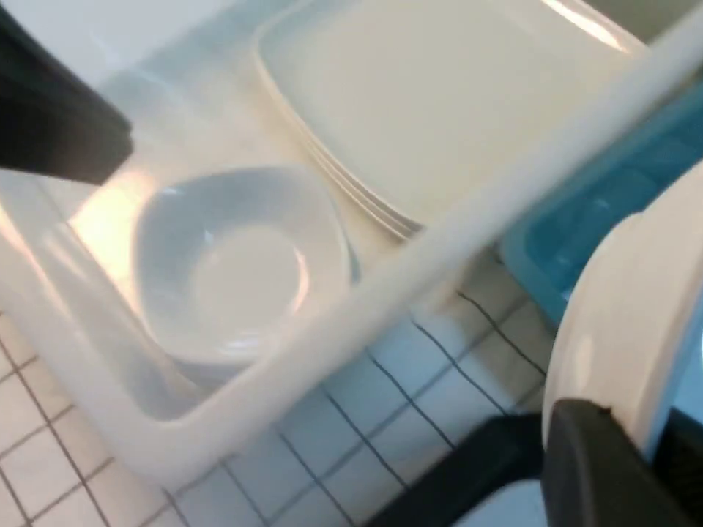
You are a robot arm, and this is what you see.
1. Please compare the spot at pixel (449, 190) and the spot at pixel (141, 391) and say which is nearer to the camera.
The spot at pixel (141, 391)
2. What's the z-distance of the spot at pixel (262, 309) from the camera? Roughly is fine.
16 inches
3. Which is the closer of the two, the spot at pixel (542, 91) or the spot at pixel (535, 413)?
The spot at pixel (535, 413)
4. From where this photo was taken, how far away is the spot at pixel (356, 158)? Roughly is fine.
19 inches
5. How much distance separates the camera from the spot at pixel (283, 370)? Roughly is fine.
12 inches
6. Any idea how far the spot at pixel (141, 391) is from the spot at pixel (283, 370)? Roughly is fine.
3 inches
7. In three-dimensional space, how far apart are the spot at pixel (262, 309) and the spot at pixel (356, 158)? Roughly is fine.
6 inches
